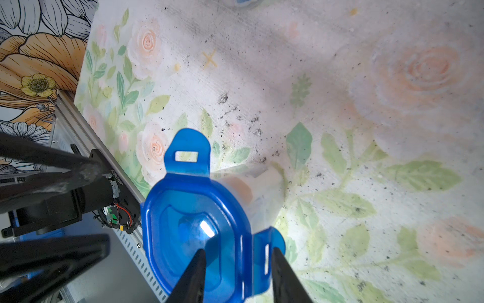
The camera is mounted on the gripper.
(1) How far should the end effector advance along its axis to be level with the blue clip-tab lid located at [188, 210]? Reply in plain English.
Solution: Roughly 2.3 centimeters.
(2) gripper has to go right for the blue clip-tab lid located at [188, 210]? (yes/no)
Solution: No.
